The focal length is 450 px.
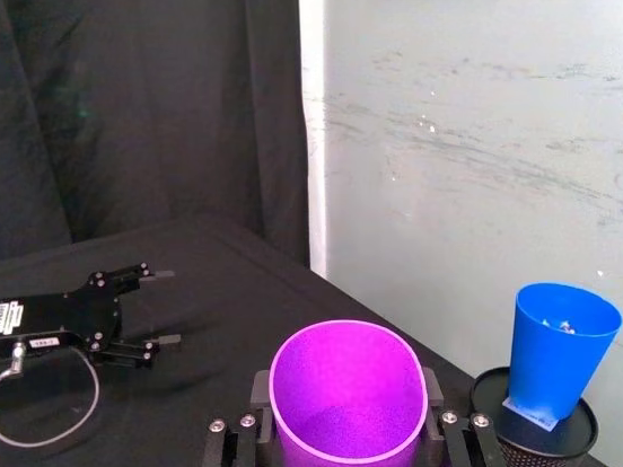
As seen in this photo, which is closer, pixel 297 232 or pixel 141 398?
pixel 141 398

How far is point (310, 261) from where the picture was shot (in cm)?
118.9

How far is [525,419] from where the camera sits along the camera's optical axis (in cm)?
30.9

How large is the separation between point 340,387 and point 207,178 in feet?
2.581

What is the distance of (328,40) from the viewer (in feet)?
3.128

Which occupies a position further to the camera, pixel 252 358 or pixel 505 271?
pixel 505 271

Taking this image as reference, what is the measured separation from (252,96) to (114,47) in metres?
0.259

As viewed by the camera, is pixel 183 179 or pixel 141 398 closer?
pixel 141 398

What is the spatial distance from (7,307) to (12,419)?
13.2 centimetres

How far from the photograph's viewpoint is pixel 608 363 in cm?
61.7

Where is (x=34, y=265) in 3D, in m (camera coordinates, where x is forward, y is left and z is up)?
(0.718, 0.452, -0.052)

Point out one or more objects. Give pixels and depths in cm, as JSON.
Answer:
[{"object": "blue cup", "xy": [559, 350], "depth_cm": 27.5}, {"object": "purple cup", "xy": [348, 396], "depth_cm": 17.2}]

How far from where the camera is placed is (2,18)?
65.2 cm

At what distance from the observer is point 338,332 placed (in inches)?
6.48

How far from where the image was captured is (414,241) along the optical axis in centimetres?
88.6

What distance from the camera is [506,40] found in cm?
63.1

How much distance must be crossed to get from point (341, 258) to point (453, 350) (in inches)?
14.46

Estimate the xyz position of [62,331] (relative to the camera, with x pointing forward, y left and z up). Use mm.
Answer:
(371, 210, -83)
